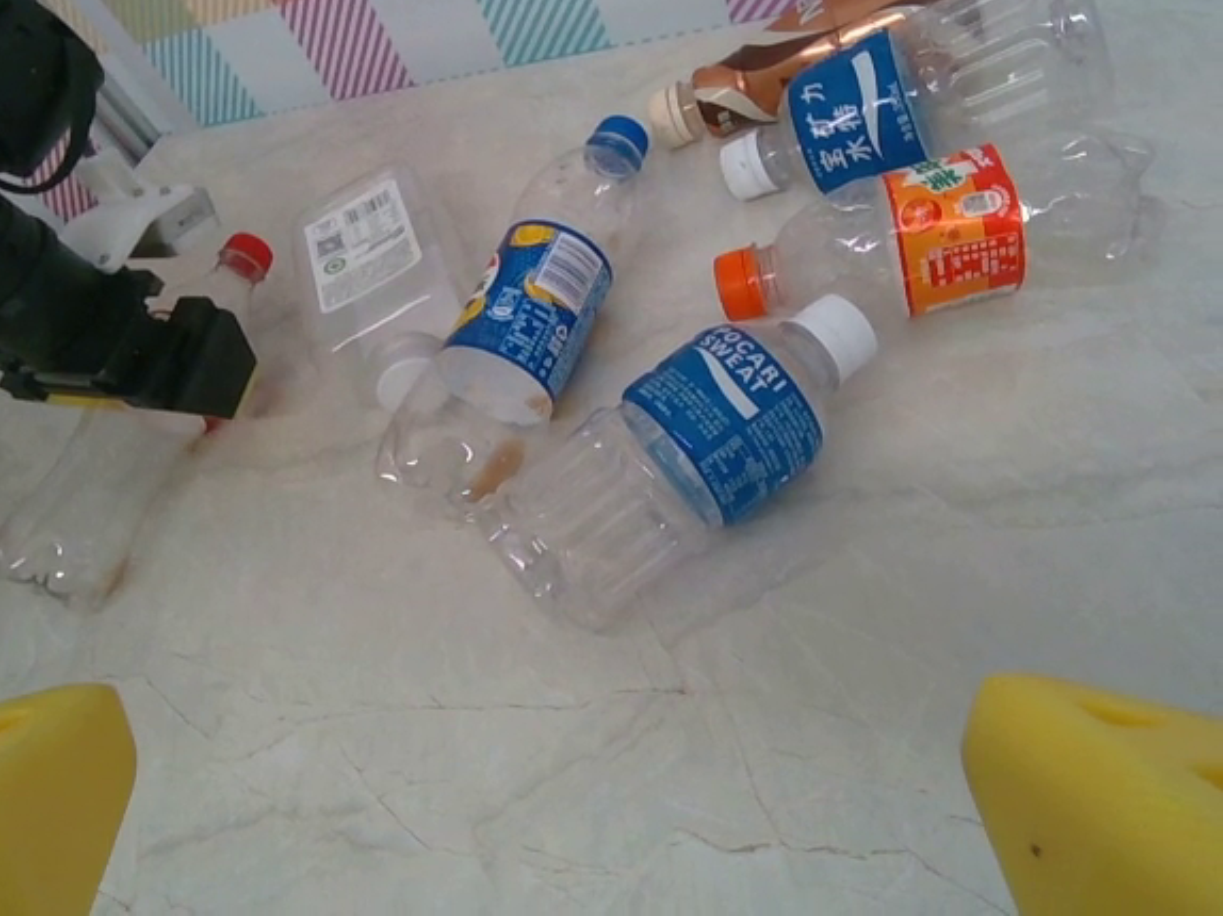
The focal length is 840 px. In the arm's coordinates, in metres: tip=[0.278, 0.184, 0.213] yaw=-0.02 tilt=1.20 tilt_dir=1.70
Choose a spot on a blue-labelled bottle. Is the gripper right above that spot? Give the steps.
Blue-labelled bottle: pixel (1002, 58)
Where the gripper would land: below the picture
Gap right in the picture ≈ 0.155 m
Gap up in the picture ≈ 0.307 m
Picture right, in the arm's axes = (cos(yaw), sin(yaw)) = (cos(-0.02), sin(-0.02)) = (1.000, -0.020)
Picture up, in the arm's axes = (-sin(yaw), cos(yaw)) = (0.020, 1.000)
Move = gap right × picture right + gap up × picture up = 0.155 × (1.000, -0.020) + 0.307 × (0.020, 1.000) = (0.161, 0.304) m
Goal = tip + move = (0.278, 0.184) + (0.161, 0.304) = (0.439, 0.488) m
Length of the move = √(0.161² + 0.304²) = 0.344 m
Lined up (within 0.02 m)? 0.344 ≥ 0.02, so no
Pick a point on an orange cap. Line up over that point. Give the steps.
Orange cap: pixel (742, 288)
Where the gripper would land: below the picture
Gap right in the picture ≈ 0.028 m
Gap up in the picture ≈ 0.233 m
Picture right, in the arm's axes = (cos(yaw), sin(yaw)) = (cos(-0.02), sin(-0.02)) = (1.000, -0.020)
Picture up, in the arm's axes = (-sin(yaw), cos(yaw)) = (0.020, 1.000)
Move = gap right × picture right + gap up × picture up = 0.028 × (1.000, -0.020) + 0.233 × (0.020, 1.000) = (0.033, 0.232) m
Goal = tip + move = (0.278, 0.184) + (0.033, 0.232) = (0.311, 0.416) m
Length of the move = √(0.033² + 0.232²) = 0.234 m
Lined up already (within 0.02 m)? 0.234 ≥ 0.02, so no
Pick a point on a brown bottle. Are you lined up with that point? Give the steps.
Brown bottle: pixel (734, 94)
Where the gripper would land: below the picture
Gap right in the picture ≈ 0.048 m
Gap up in the picture ≈ 0.376 m
Picture right, in the arm's axes = (cos(yaw), sin(yaw)) = (cos(-0.02), sin(-0.02)) = (1.000, -0.020)
Picture up, in the arm's axes = (-sin(yaw), cos(yaw)) = (0.020, 1.000)
Move = gap right × picture right + gap up × picture up = 0.048 × (1.000, -0.020) + 0.376 × (0.020, 1.000) = (0.056, 0.375) m
Goal = tip + move = (0.278, 0.184) + (0.056, 0.375) = (0.334, 0.559) m
Length of the move = √(0.056² + 0.375²) = 0.379 m
Lined up (within 0.02 m)? 0.379 ≥ 0.02, so no
